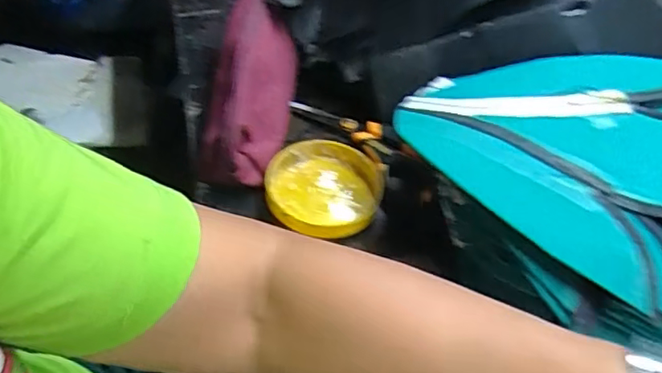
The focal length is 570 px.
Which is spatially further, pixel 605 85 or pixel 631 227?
pixel 605 85

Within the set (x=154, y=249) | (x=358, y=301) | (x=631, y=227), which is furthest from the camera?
(x=631, y=227)

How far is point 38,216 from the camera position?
0.214m

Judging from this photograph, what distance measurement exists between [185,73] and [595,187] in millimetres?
424

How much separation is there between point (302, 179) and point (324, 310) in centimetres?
23.3

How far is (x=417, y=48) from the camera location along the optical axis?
0.497 m

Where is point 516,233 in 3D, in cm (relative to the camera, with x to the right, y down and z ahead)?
(11.4, 2.9, 35.2)

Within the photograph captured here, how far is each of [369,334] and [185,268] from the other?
9.3cm

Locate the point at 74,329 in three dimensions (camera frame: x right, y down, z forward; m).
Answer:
(-0.110, 0.061, 0.242)

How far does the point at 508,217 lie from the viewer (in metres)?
0.355

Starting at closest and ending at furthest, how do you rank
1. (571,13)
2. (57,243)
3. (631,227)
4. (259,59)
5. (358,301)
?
(57,243) → (358,301) → (631,227) → (571,13) → (259,59)

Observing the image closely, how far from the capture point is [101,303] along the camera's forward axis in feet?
0.779

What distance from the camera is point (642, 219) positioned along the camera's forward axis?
35.4 centimetres

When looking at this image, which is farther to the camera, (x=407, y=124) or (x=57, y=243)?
(x=407, y=124)

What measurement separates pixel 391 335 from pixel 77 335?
14.3 cm

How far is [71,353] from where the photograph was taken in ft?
0.857

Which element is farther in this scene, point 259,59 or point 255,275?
point 259,59

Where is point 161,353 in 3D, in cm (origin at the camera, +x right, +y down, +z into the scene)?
(-8.5, 8.4, 28.4)

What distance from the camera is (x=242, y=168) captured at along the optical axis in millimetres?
482

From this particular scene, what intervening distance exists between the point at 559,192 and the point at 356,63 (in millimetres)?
244

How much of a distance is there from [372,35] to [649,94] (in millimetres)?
231

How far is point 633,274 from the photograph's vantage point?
325 millimetres

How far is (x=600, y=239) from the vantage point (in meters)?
0.340
